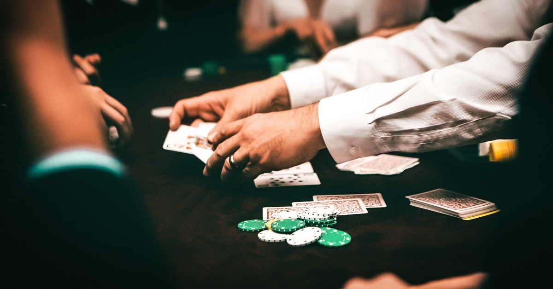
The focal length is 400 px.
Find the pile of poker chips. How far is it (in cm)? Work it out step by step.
Location: (299, 228)
Opposite edges: (238, 225), (350, 236)
Size in the image = √((350 − 238)² + (236 − 225)²) = 113 px
True size ≈ 11.4 cm
Distance = focal length × true size / size in the image = 400 × 11.4 / 113 = 40.4 cm
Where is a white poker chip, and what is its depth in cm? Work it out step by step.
Location: (321, 212)
Opposite edges: (302, 212), (339, 212)
Size in the image = 339 − 302 = 37 px
True size ≈ 4.0 cm
Distance = focal length × true size / size in the image = 400 × 4.0 / 37 = 43.2 cm
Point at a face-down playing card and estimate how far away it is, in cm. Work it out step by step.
Location: (338, 205)
Opposite edges: (292, 203), (366, 208)
Size in the image = √((366 − 292)² + (208 − 203)²) = 74 px
True size ≈ 8.5 cm
Distance = focal length × true size / size in the image = 400 × 8.5 / 74 = 45.9 cm
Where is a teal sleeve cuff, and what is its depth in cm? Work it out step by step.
Location: (75, 162)
Opposite edges: (29, 169), (118, 160)
Size in the image = √((118 − 29)² + (169 − 160)²) = 89 px
True size ≈ 9.1 cm
Distance = focal length × true size / size in the image = 400 × 9.1 / 89 = 40.9 cm
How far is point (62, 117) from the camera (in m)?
0.41
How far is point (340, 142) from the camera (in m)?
0.48
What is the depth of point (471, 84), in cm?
43.6
